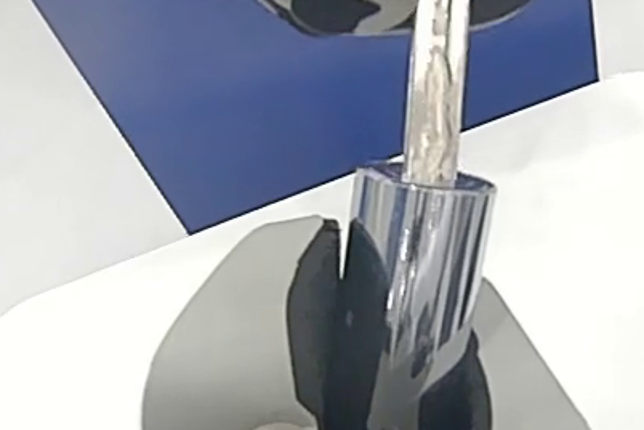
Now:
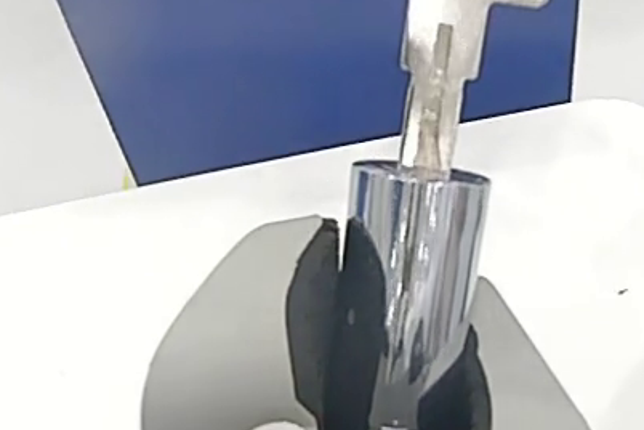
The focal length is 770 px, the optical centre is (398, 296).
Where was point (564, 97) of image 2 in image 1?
[591, 77]
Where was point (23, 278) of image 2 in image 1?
[89, 343]
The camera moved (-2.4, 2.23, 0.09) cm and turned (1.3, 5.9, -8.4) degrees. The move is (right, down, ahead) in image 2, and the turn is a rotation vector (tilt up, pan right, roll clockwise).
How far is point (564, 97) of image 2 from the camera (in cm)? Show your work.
In image 1: (591, 77)
Lens distortion: small
Without the rotation = (591, 77) rotated by (-1.3, -5.9, 8.4) degrees = (536, 124)
Shift in x = 536 - 564 = -28 px
Pixels from centre = 536 - 398 = 138 px
Depth = (focal length * move right - pixels from centre * move ahead) / shift = (770 * (-2.4) - 138 * 0.09) / (-28) = (-1848 - 12.42) / (-28) = -1860.42 / (-28) = 66.4 cm
